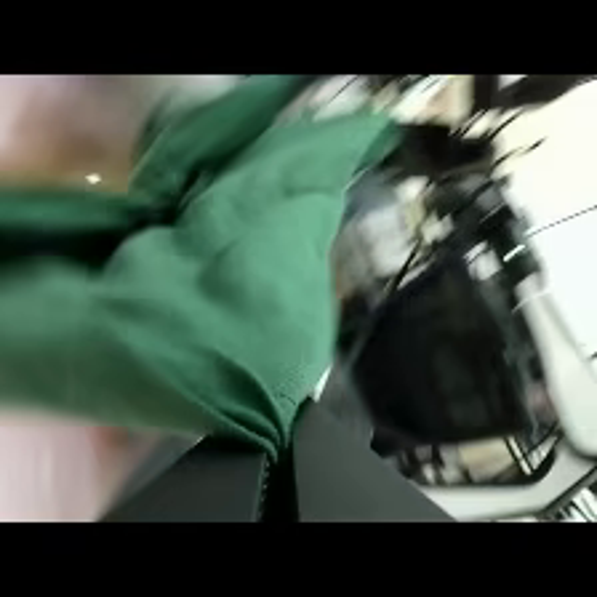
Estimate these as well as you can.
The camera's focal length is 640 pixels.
Q: So how far away from us is the surface at <382, 318> in this picture (metres)? Return JSON.
A: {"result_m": 1.9}
Q: At what distance from the camera does the surface at <497, 366> appear (metres)? Return JSON.
A: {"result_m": 1.7}
Q: Depth to the surface at <390, 321>, please. I need it in metres. Return JSON.
A: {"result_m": 1.8}
Q: Please tell me the depth of the surface at <409, 347> as seen from the camera. I need it in metres. Return JSON.
A: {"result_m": 1.8}
Q: distance camera the surface at <446, 379>
I need it in metres. Return JSON.
A: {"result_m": 1.8}
Q: Looking at this photo, what's the depth of the surface at <417, 337> (metres)? Return JSON.
A: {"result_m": 1.8}
